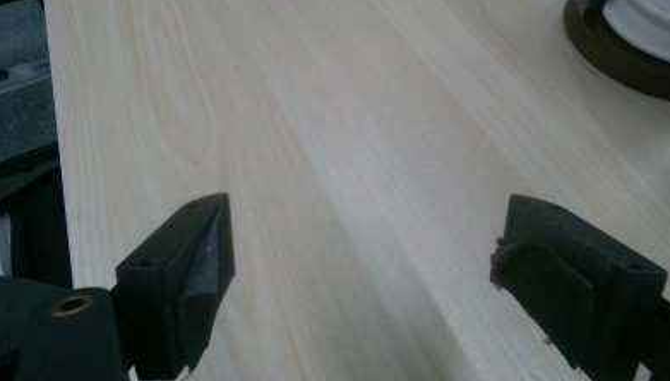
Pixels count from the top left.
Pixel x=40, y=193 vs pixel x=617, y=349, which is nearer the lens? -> Pixel x=617, y=349 is in front.
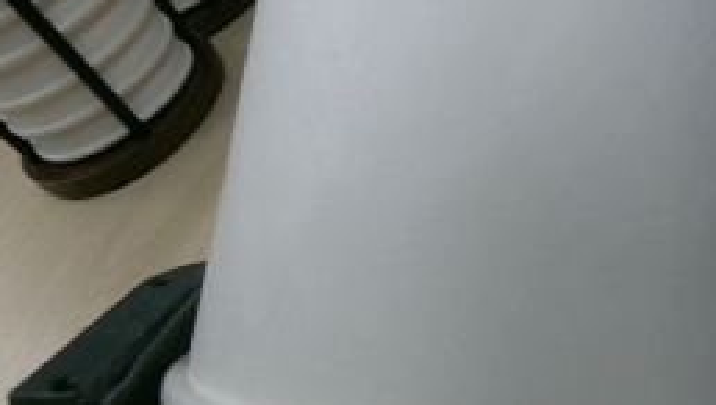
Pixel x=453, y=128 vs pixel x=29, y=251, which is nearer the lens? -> Pixel x=453, y=128 is in front.
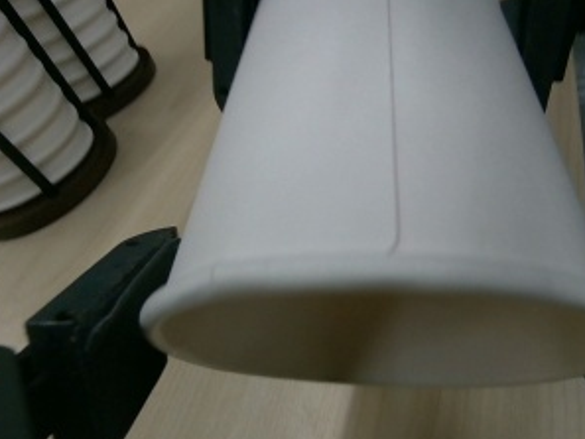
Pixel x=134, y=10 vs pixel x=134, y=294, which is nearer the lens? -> Pixel x=134, y=294 is in front.
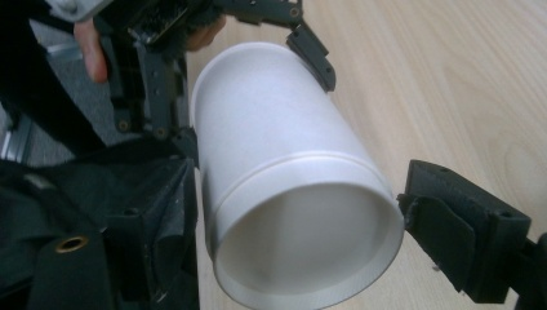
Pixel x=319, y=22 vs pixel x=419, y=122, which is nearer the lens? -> Pixel x=419, y=122 is in front.
